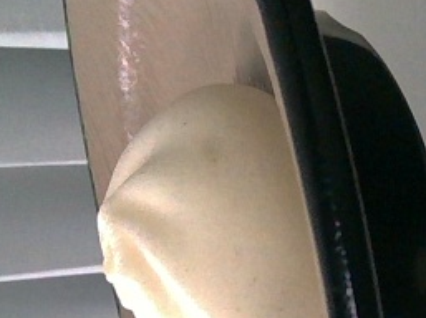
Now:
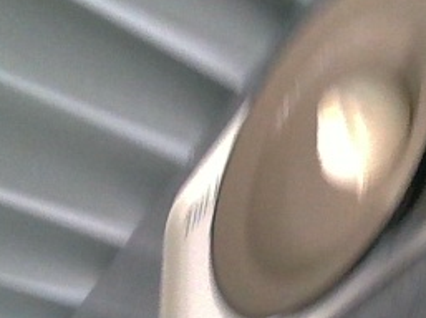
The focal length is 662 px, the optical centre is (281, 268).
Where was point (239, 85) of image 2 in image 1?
hidden
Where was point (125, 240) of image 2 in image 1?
hidden
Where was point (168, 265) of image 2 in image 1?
out of view
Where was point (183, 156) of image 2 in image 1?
hidden
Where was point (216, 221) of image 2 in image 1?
out of view
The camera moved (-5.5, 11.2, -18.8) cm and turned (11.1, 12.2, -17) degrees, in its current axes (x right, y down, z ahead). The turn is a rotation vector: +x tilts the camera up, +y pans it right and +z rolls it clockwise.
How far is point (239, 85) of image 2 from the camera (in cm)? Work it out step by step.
Match in image 1: hidden, so can't triangulate
Depth by eye ≈ 64.0 cm
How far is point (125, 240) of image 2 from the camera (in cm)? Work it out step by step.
Match in image 1: hidden, so can't triangulate
Depth by eye ≈ 81.2 cm
